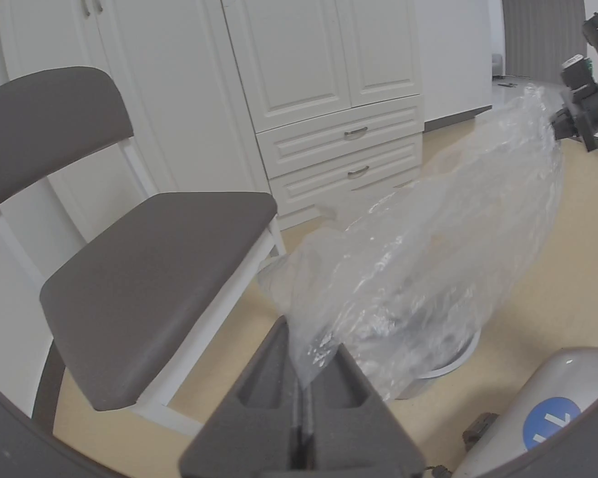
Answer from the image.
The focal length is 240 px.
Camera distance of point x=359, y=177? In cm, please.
102.1
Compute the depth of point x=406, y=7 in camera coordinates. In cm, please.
62.2
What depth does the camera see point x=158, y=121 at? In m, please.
0.631
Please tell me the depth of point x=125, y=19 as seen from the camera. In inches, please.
16.0
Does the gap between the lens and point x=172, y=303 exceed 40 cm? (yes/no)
No.
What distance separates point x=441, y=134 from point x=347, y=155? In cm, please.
124.2
